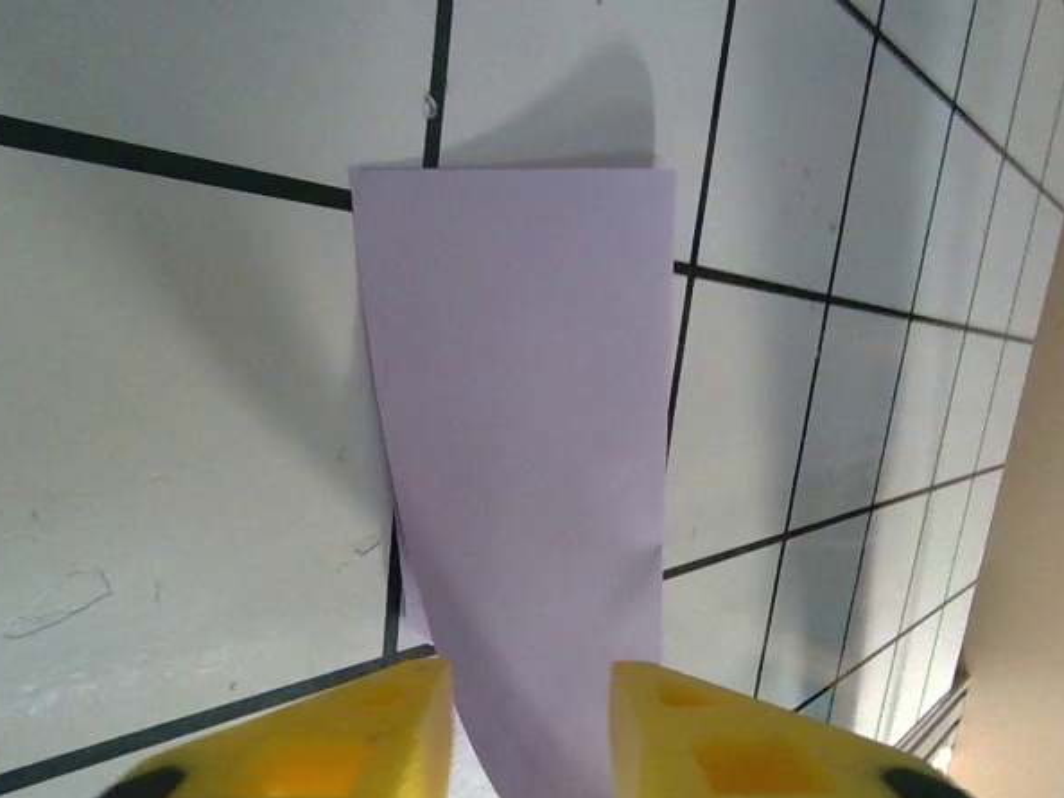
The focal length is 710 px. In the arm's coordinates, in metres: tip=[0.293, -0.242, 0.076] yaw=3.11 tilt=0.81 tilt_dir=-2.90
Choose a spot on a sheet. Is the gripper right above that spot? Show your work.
Sheet: at (521, 411)
Spot straight below the gripper: (284, 545)
Error right in the picture ~ 0.065 m
Error up in the picture ~ 0.016 m
Picture right, in the arm's axes = (cos(yaw), sin(yaw)) = (cos(3.11), sin(3.11)) = (-1.000, 0.032)
Picture up, in the arm's axes = (-sin(yaw), cos(yaw)) = (-0.032, -1.000)
Move = error right * picture right + error up * picture up = 0.065 * (-1.000, 0.032) + 0.016 * (-0.032, -1.000) = (-0.066, -0.014) m
Goal = tip + move = (0.293, -0.242) + (-0.066, -0.014) = (0.227, -0.256) m
Length of the move = sqrt((-0.066)**2 + (-0.014)**2) = 0.067 m
Lined up (within 0.02 m)? 0.067 >= 0.02, so no
